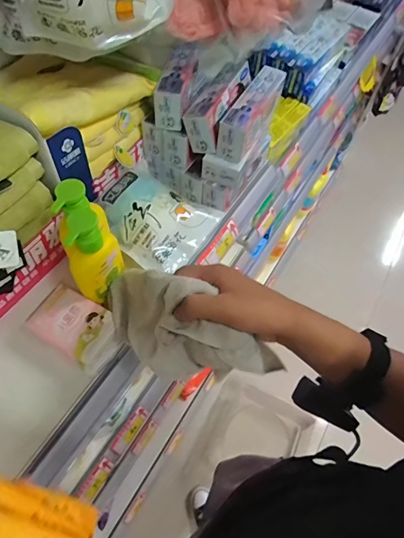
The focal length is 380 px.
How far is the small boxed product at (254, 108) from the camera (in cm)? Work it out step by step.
Opposite edges: (285, 72), (217, 155)
Physical size: about 15.6 cm
Size in pixels = sqrt((285 - 217)^2 + (155 - 72)^2) = 107 px
Depth = focal length * physical size / size in pixels = 380 * 15.6 / 107 = 55.4 cm
